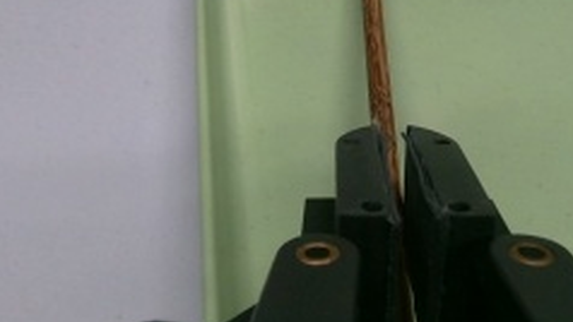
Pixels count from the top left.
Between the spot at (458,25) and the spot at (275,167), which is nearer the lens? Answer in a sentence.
The spot at (275,167) is closer.
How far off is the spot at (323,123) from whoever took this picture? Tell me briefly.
Looks like 15.3 centimeters.
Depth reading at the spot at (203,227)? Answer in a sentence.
The depth is 12.6 centimeters.
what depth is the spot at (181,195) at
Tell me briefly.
Close to 14.4 centimeters.
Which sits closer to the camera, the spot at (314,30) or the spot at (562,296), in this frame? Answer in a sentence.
It looks like the spot at (562,296) is nearer.
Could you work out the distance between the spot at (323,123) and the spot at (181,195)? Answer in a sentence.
I'd say 4.5 centimeters.
